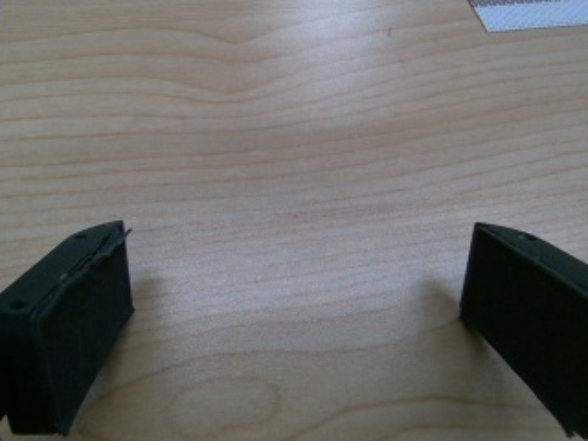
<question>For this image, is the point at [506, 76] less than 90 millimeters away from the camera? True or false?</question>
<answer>false</answer>
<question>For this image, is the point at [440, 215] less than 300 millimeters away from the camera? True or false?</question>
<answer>true</answer>
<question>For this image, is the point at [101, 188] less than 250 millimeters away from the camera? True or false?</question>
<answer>true</answer>
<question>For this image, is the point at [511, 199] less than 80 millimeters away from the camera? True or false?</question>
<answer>false</answer>
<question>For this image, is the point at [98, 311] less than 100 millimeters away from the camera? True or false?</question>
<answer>true</answer>
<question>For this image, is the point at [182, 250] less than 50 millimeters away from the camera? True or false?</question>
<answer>false</answer>
